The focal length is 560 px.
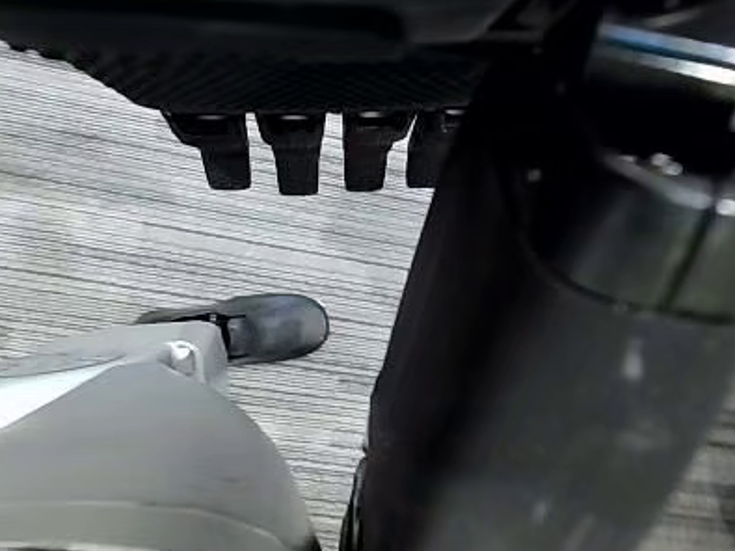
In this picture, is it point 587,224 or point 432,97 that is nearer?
point 587,224

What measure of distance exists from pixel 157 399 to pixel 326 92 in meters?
0.14

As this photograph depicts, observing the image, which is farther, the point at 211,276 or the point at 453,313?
the point at 211,276

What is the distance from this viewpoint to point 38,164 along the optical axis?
0.51m

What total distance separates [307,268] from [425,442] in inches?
19.96

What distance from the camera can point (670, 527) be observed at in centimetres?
65.3

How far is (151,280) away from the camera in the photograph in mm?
536

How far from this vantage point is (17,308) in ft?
1.69

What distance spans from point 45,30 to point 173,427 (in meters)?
0.12

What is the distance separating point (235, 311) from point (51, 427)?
39.5cm

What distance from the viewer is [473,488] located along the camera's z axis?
0.06m

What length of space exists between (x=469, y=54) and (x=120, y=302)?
21.10 inches

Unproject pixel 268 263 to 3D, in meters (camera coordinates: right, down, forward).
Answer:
(-0.098, -0.012, 0.557)

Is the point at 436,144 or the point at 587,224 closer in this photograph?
the point at 587,224

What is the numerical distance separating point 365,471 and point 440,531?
0.02m

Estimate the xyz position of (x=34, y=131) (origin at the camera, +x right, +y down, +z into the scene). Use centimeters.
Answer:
(-31.2, -13.5, 51.2)

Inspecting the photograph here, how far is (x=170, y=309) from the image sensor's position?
54.1 cm

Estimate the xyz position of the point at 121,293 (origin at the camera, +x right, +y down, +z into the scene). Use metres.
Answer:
(-0.237, 0.017, 0.531)

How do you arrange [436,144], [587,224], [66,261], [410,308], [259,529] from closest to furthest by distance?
[587,224], [410,308], [259,529], [436,144], [66,261]

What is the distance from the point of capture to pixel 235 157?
151 mm

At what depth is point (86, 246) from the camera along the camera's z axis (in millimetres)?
524

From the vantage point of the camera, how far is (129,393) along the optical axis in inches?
7.36

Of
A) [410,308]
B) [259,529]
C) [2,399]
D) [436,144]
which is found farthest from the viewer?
[2,399]
